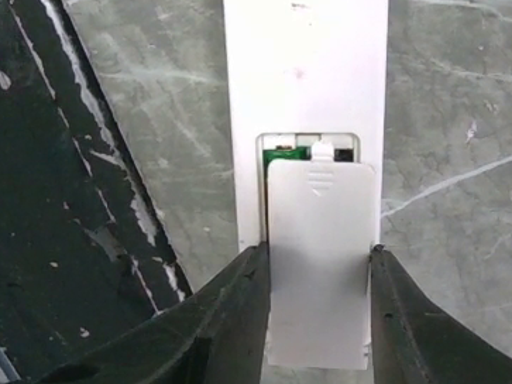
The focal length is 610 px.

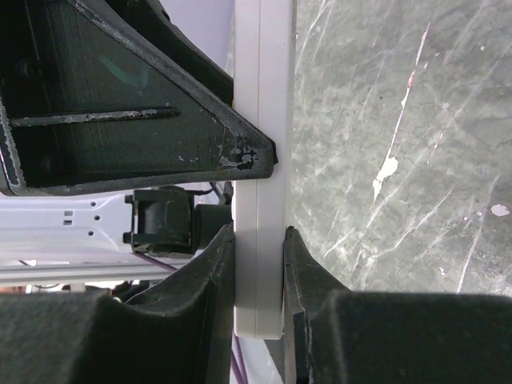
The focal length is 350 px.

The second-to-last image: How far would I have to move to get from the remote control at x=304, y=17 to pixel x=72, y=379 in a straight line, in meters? About 0.087 m
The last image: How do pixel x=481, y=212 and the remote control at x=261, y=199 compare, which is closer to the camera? The remote control at x=261, y=199
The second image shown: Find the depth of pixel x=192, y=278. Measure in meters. About 0.090 m
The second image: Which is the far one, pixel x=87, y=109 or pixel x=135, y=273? Pixel x=135, y=273
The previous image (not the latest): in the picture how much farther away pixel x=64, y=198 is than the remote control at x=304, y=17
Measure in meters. About 0.047 m
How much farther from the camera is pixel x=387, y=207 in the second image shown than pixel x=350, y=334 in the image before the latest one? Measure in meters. 0.065 m
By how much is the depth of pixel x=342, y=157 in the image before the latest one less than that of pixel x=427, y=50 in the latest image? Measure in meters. 0.057 m
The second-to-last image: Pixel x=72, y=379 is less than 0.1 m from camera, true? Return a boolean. True
